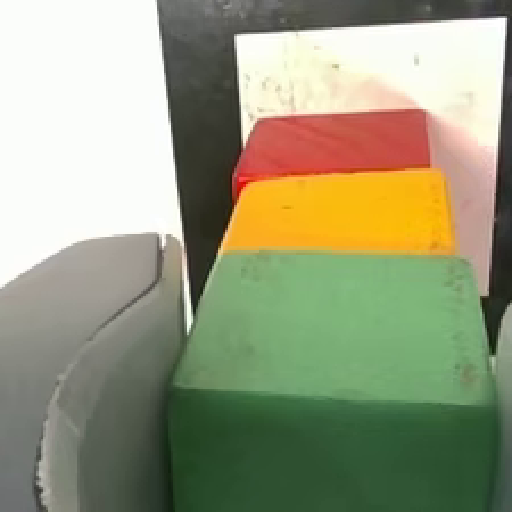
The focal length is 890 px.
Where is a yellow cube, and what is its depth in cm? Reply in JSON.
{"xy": [347, 212], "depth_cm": 16.1}
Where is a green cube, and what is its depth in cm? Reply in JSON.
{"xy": [331, 413], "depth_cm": 10.4}
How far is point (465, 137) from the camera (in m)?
0.212
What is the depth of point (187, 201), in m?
0.235
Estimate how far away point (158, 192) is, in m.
0.235
